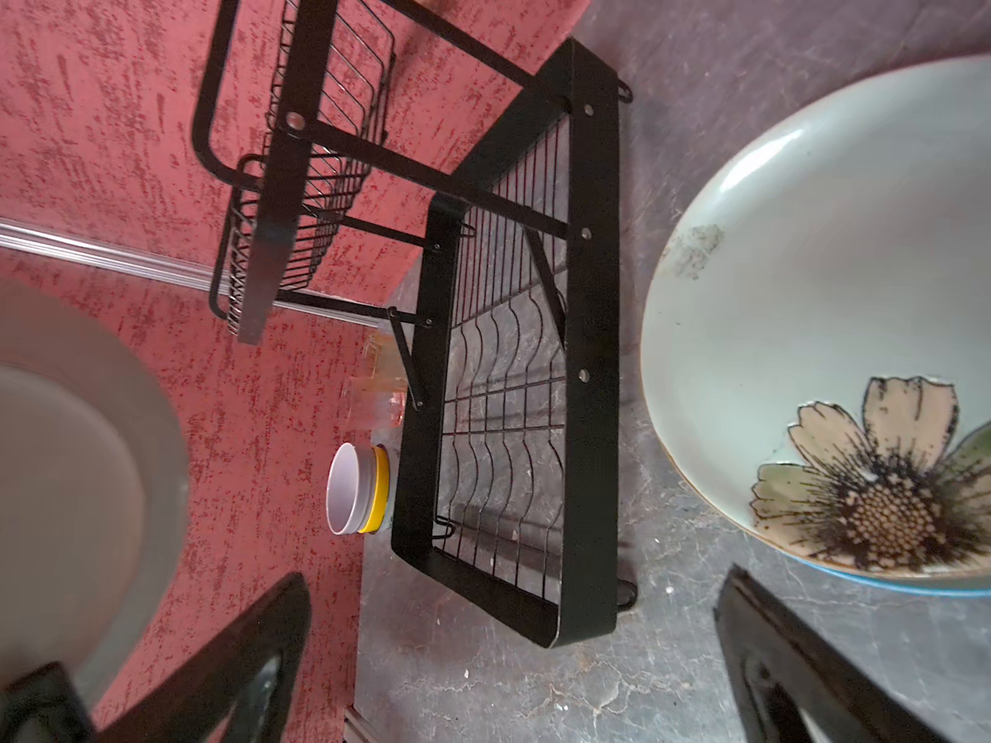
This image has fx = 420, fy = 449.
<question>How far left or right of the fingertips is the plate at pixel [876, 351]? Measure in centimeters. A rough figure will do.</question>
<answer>right by 16</answer>
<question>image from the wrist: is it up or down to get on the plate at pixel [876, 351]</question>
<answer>up</answer>
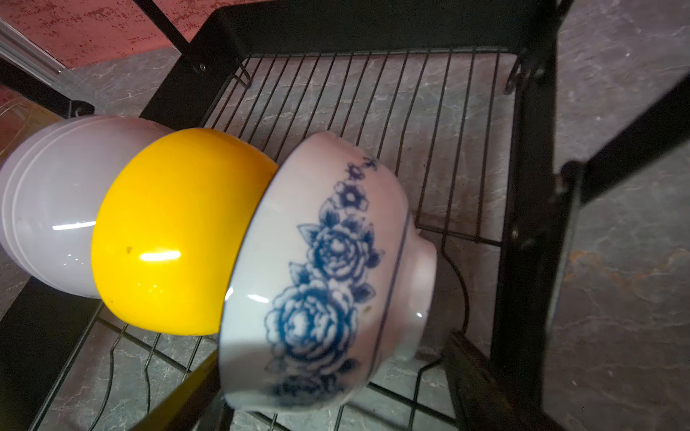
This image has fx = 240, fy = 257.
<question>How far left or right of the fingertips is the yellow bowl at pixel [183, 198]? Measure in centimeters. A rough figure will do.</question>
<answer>left by 6</answer>
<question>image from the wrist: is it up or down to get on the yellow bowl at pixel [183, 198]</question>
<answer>up</answer>
